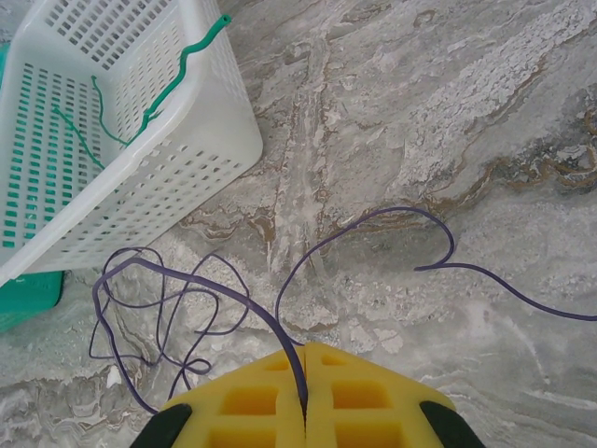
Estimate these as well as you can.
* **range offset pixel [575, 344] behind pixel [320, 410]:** 92 millimeters
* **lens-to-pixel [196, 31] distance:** 190 millimeters
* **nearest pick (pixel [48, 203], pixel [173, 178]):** Pixel [173, 178]
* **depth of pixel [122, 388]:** 308 millimeters
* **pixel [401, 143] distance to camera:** 225 millimeters
